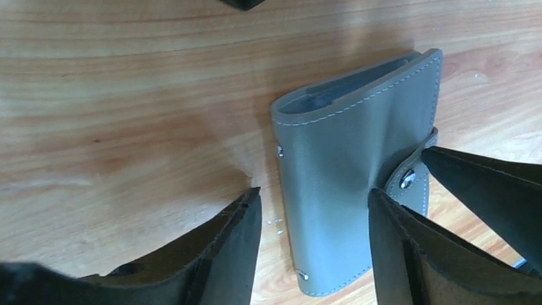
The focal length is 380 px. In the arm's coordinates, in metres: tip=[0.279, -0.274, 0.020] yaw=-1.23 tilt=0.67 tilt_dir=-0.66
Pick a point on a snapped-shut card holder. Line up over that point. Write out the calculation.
Snapped-shut card holder: at (351, 137)
Going straight down, the gripper lands at: (313, 194)
Offset right in the image ≈ 0.012 m
Offset up in the image ≈ 0.024 m
Image right, in the arm's axes = (cos(yaw), sin(yaw)) = (cos(-1.23), sin(-1.23)) = (0.334, -0.942)
Image up, in the arm's axes = (-sin(yaw), cos(yaw)) = (0.942, 0.334)
Move = offset right × image right + offset up × image up = 0.012 × (0.334, -0.942) + 0.024 × (0.942, 0.334) = (0.027, -0.003) m
Goal = tip + move = (0.279, -0.274) + (0.027, -0.003) = (0.306, -0.277) m
Distance to move = √(0.027² + (-0.003)²) = 0.027 m
Lined up before the move (within 0.02 m)? 0.027 ≥ 0.02, so no
